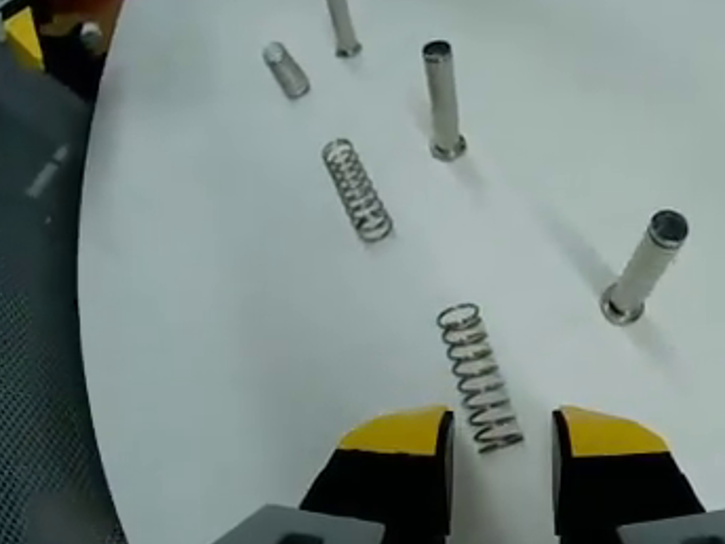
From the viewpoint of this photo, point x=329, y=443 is 15.5 centimeters away.
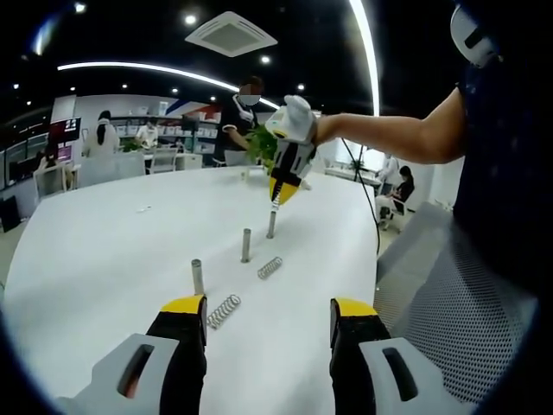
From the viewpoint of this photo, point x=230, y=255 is 30.9 centimeters away.
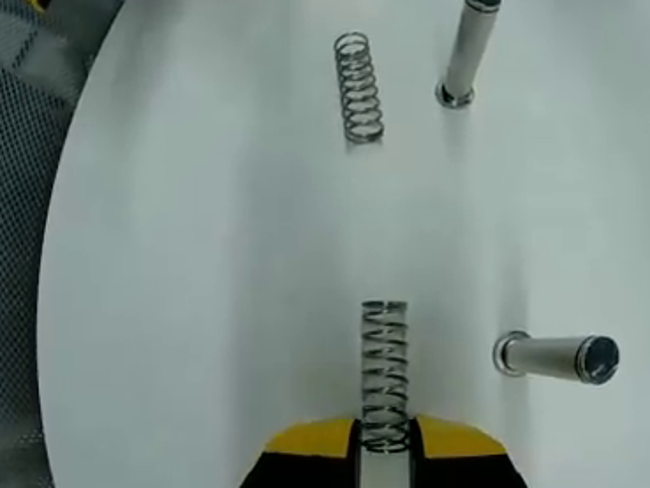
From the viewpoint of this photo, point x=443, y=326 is 12.3 centimeters away.
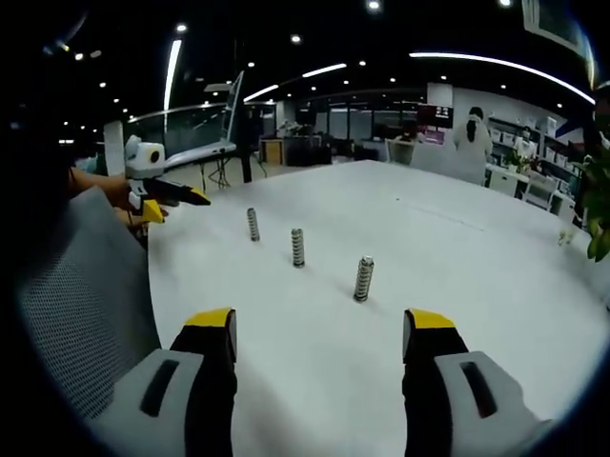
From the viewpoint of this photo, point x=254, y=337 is 17.8 centimeters away.
